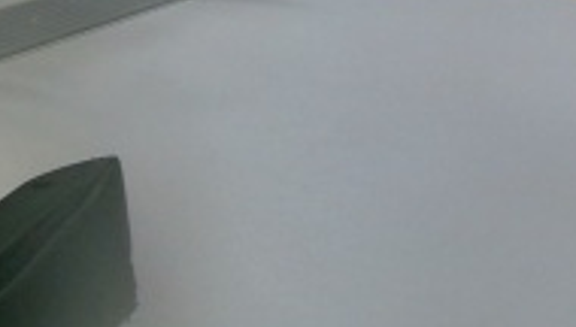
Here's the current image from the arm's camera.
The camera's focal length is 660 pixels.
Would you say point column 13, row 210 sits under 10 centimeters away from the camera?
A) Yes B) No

A

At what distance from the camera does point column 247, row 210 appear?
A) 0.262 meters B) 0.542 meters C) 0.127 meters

A

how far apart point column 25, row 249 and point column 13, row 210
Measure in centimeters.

0.9 centimeters

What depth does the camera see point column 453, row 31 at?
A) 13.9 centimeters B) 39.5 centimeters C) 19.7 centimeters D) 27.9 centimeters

B

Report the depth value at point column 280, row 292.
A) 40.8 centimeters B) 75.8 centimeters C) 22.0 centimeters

C

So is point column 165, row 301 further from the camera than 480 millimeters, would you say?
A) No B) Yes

A

